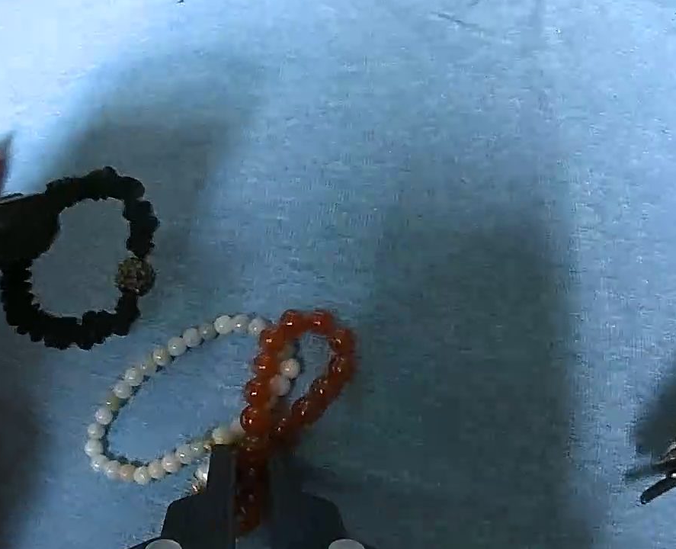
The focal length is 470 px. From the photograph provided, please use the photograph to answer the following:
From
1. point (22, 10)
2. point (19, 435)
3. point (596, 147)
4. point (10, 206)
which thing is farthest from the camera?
point (22, 10)

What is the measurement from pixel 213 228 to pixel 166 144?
0.179 ft

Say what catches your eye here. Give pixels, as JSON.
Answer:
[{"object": "red bead bracelet", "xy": [341, 361]}, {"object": "hair tie", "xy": [93, 180]}, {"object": "white pearl bracelet", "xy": [108, 415]}]

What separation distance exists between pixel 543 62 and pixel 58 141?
0.236m

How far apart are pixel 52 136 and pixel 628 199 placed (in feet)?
0.864

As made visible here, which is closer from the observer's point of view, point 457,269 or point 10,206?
point 10,206

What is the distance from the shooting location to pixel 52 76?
23.6 cm

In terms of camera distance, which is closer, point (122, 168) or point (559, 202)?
point (559, 202)

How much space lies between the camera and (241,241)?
0.513 feet

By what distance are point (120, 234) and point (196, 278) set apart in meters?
0.042

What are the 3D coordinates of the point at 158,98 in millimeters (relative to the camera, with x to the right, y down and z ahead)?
(-81, -87, 202)

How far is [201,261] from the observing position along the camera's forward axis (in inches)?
6.09

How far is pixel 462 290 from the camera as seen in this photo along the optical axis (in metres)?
0.139

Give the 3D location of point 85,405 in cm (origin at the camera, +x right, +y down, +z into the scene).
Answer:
(-8.3, 4.3, 13.5)

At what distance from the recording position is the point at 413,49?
19.3cm

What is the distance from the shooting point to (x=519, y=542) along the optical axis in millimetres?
104

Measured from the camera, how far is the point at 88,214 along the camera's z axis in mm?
175

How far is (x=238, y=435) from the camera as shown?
0.404 feet
